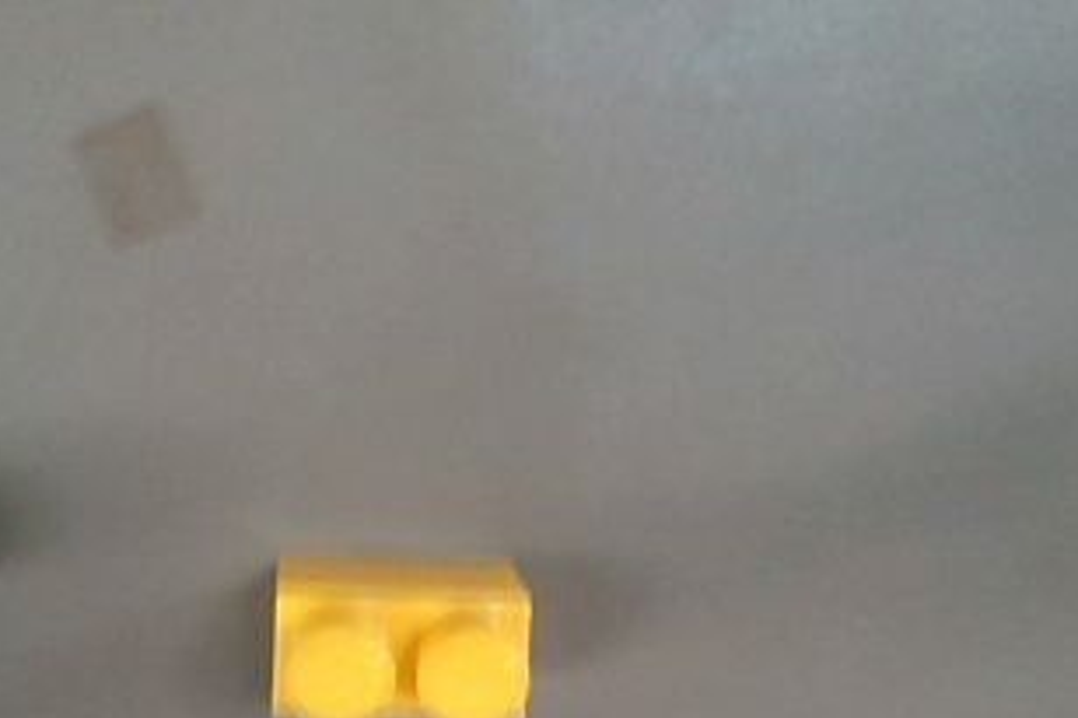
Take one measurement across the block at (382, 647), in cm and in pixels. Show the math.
Physical size ≈ 6.0 cm
Endpoints: (274, 647), (526, 647)
Size in the image = 526 - 274 = 252 px
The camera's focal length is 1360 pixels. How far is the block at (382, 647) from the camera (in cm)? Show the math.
Depth = focal length * physical size / size in the image = 1360 * 6.0 / 252 = 32.4 cm
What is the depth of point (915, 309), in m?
0.36
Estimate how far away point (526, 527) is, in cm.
36.4
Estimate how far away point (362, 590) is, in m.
0.34
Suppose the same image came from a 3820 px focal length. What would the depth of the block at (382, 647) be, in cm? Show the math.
Depth = focal length * physical size / size in the image = 3820 * 6.0 / 252 = 91.0 cm
